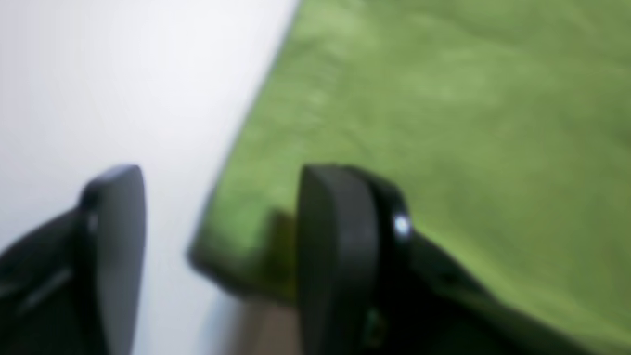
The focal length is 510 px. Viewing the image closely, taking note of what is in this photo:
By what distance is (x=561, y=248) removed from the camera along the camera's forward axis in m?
0.152

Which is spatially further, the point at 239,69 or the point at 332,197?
the point at 239,69

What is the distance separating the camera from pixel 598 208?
160 mm

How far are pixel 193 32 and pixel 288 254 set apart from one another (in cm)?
5.8

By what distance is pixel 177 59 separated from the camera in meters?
0.120

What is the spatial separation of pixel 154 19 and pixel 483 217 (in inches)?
3.88

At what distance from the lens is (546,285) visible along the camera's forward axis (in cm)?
14.7

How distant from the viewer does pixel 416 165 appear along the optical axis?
0.139m

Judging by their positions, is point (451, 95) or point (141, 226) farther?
point (451, 95)

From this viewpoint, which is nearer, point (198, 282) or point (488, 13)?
point (198, 282)

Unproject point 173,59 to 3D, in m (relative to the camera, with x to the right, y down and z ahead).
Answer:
(-0.034, -0.028, 0.119)

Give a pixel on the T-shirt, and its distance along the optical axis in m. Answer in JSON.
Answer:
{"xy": [551, 104], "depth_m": 0.161}

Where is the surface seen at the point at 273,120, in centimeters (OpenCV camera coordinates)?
(-1.1, -1.4, 12.6)

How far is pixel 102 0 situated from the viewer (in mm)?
116

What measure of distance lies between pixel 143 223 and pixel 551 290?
0.111 meters

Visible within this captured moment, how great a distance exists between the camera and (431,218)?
0.137 meters

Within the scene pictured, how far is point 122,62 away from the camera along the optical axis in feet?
0.377
